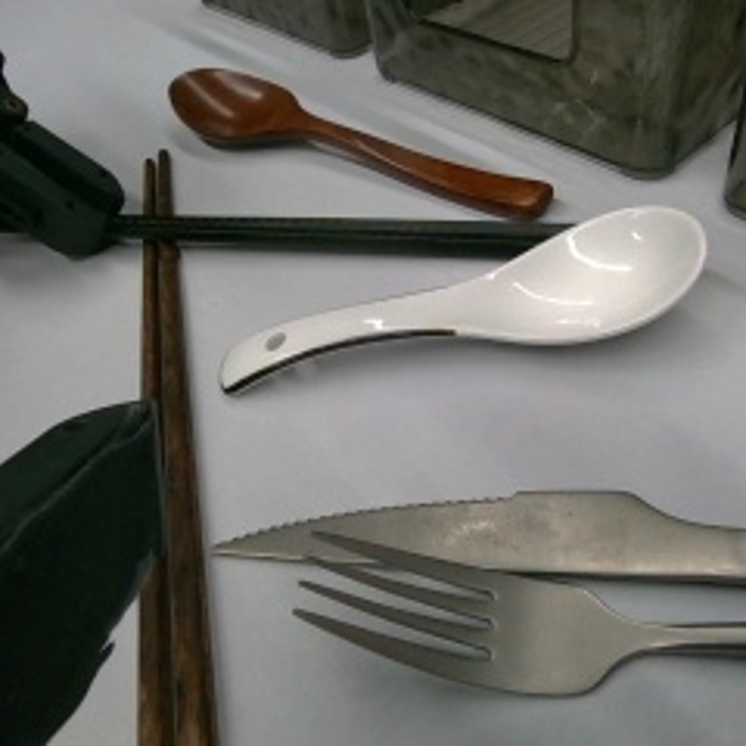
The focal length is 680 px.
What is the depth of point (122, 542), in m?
0.075
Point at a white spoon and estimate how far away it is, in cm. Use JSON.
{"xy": [610, 271], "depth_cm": 18.1}
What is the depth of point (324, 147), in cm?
27.1
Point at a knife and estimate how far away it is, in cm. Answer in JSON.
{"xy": [595, 536], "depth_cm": 14.4}
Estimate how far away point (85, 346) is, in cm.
21.5
